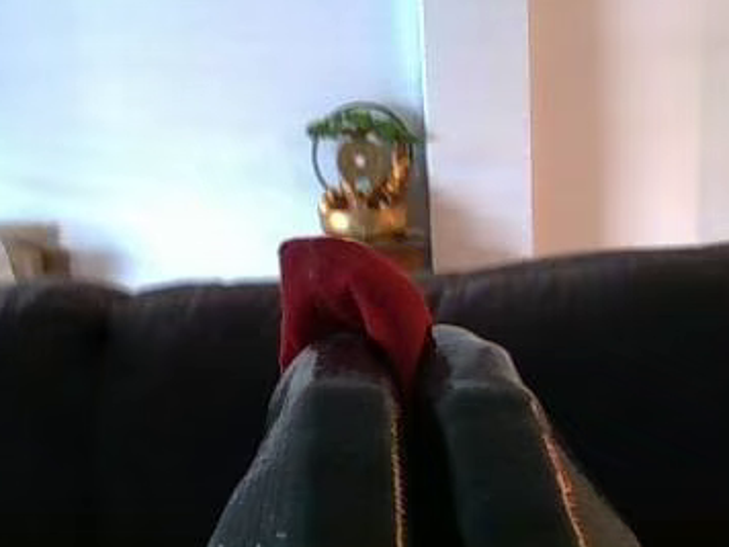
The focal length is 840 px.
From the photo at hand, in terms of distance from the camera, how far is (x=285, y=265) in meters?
0.102

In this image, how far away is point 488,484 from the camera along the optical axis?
6.2 cm

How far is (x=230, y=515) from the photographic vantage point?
2.63 inches

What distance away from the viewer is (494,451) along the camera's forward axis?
65 millimetres

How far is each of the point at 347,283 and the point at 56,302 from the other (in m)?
0.666

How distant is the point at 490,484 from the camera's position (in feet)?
0.204

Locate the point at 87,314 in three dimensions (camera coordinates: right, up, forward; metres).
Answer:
(-0.231, -0.034, 0.686)

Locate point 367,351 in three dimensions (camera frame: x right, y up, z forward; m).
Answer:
(0.000, -0.008, 0.084)

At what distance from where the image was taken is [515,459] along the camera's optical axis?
64mm

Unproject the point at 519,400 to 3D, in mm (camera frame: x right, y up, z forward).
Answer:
(13, -11, 72)

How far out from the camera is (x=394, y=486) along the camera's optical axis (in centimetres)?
6.2

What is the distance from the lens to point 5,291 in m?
0.730

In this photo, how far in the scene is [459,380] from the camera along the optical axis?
0.248 feet
